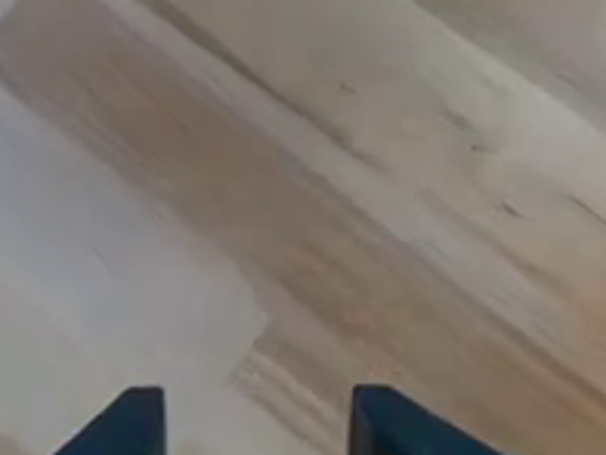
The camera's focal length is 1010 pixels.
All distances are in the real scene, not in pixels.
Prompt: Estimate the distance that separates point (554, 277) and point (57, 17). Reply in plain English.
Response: Straight line: 161 mm.

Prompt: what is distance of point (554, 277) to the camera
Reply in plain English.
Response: 282 mm or so.

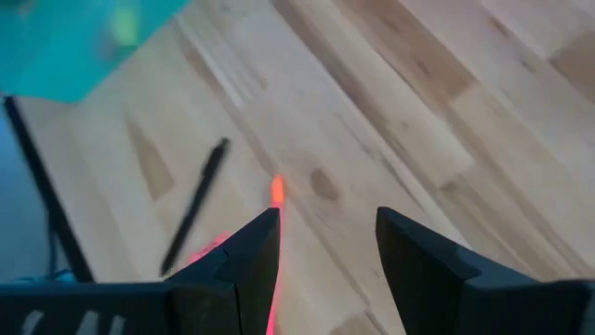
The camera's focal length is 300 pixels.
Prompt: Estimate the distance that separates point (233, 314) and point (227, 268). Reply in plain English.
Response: Straight line: 10 mm.

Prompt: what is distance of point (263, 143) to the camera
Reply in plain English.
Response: 280 mm or so.

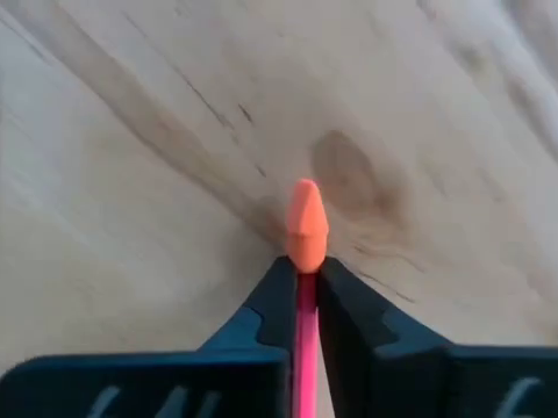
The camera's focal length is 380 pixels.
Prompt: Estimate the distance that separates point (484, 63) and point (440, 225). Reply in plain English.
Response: Straight line: 49 mm.

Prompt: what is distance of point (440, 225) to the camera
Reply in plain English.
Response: 119 mm or so.

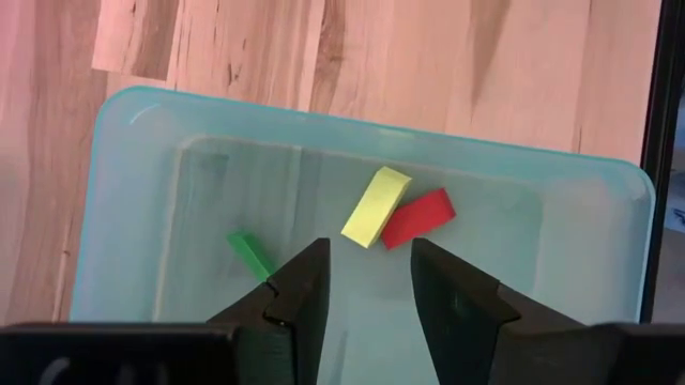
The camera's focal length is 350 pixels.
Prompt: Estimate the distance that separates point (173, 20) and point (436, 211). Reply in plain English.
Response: Straight line: 201 mm.

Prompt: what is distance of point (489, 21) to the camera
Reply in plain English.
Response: 229 mm or so.

